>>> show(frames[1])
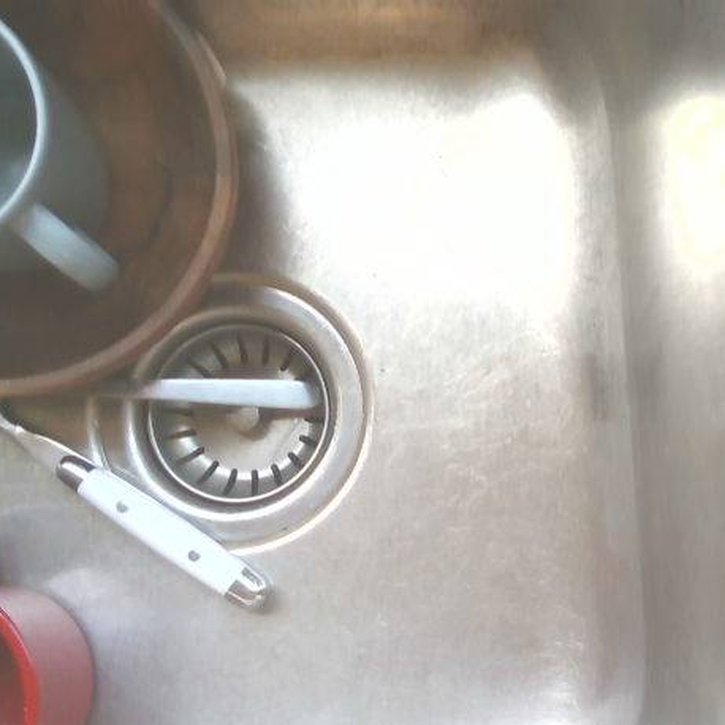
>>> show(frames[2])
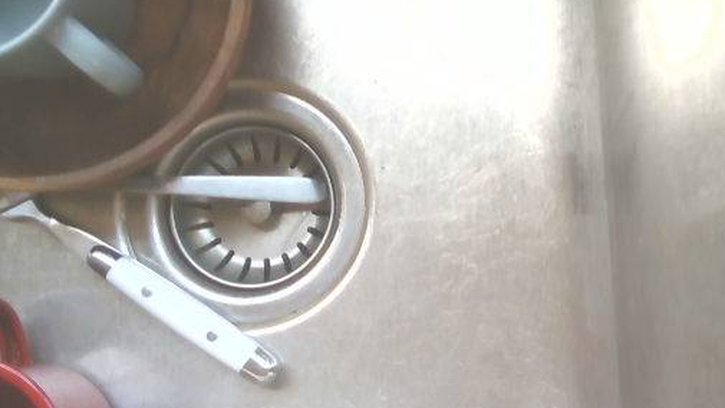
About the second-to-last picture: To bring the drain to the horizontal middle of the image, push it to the right.
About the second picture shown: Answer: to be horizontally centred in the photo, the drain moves right.
